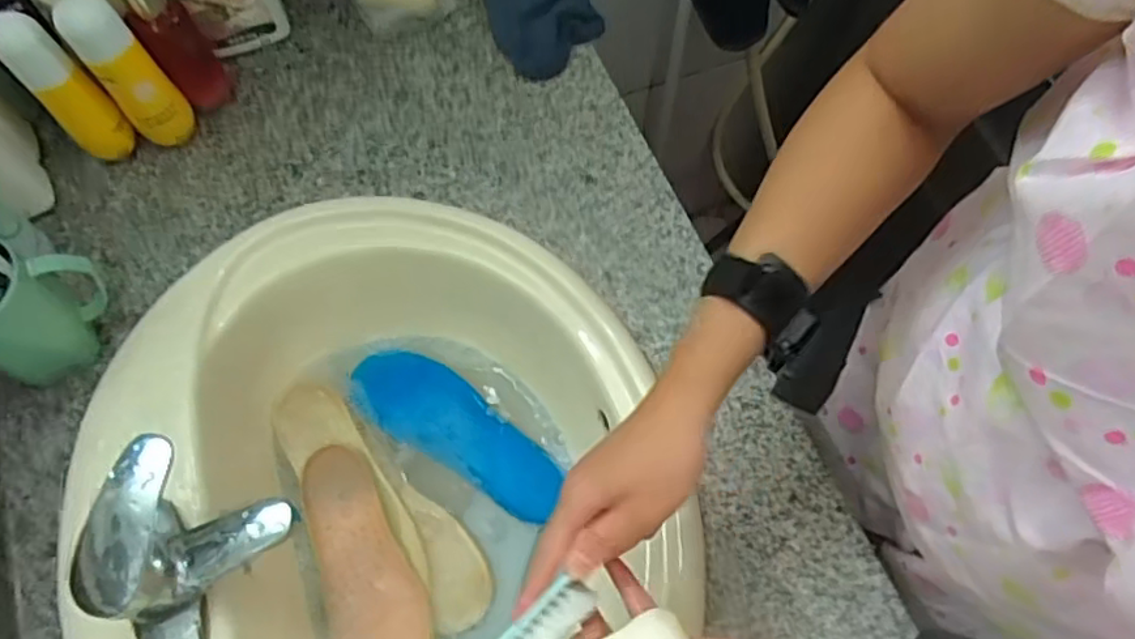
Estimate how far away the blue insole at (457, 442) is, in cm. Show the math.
Edges: (356, 364), (560, 494)
True span ≈ 22.1 cm
Apparent span = √((560 − 356)² + (494 − 364)²) = 242 px
Focal length ≈ 730 px
Distance from the camera = focal length × true span ÷ apparent span = 730 × 22.1 ÷ 242 = 66.7 cm
